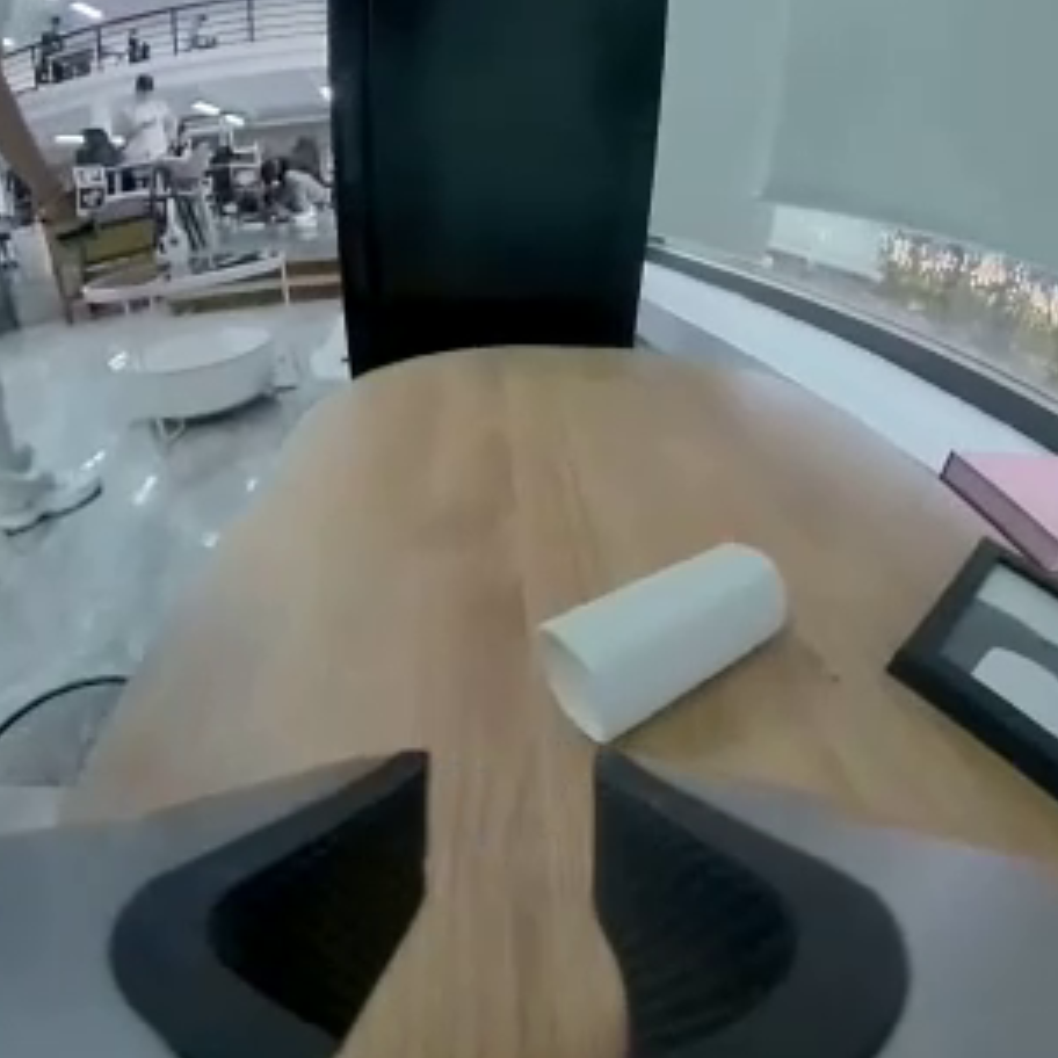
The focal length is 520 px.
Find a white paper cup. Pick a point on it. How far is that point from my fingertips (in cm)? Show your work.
Where the fingertips would meet: at (471, 755), depth ~ 10.7 cm
White paper cup: at (666, 635), depth ~ 18.2 cm
Forward = object depth - fingertip depth = 18.2 - 10.7 = 7.5 cm
Right of the fingertips ~ 6.6 cm
Down from the fingertips ~ -0.7 cm
Straight-line distance = sqrt(forward**2 + right**2 + down**2) = sqrt(7.5**2 + 6.6**2 + (-0.7)**2) = 10.0 cm
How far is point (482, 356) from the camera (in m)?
0.540
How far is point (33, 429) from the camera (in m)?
1.490
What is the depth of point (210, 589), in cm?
23.9
